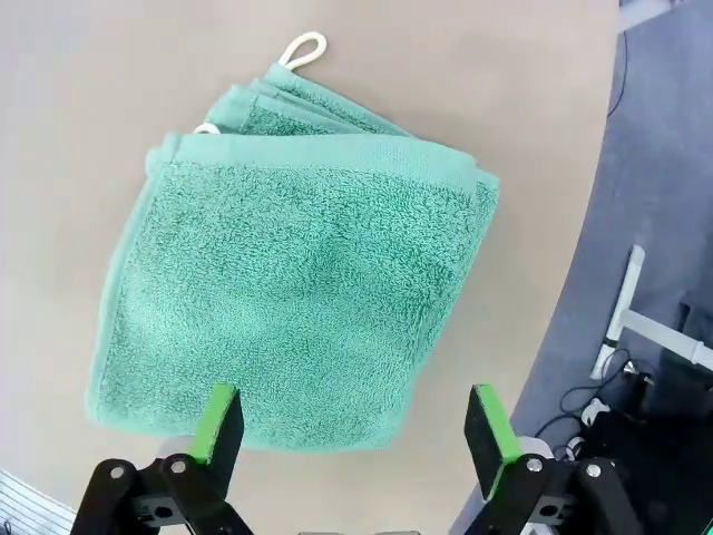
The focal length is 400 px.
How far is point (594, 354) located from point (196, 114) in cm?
146.3

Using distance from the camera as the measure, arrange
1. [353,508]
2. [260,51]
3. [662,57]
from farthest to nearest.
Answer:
[662,57] → [353,508] → [260,51]

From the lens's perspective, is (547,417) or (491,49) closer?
(491,49)

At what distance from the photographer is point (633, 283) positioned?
1.185 m

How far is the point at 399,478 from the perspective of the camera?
0.284 m

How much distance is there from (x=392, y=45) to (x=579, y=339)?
131.9 centimetres

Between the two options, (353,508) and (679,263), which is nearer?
(353,508)

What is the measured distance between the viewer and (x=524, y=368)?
0.273 m

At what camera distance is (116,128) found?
0.221 metres

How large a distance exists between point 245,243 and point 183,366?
7.3 cm

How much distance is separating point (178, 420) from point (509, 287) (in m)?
0.222

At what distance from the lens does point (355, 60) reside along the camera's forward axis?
22.7 centimetres

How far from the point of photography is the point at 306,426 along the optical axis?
217mm

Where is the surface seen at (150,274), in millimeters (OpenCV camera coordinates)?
(-104, 0, 184)

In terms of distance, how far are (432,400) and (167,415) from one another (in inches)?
6.91

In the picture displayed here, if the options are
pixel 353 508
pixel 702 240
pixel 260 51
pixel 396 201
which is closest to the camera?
pixel 396 201

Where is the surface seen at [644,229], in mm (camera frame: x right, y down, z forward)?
(1032, -167, 1192)

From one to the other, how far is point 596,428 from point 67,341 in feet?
5.030

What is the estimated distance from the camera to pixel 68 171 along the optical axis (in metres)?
0.223

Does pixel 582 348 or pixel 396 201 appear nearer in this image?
pixel 396 201

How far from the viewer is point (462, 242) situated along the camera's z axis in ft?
0.691

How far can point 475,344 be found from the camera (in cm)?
26.7

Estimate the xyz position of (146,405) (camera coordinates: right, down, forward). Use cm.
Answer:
(-11.2, 6.9, 18.5)
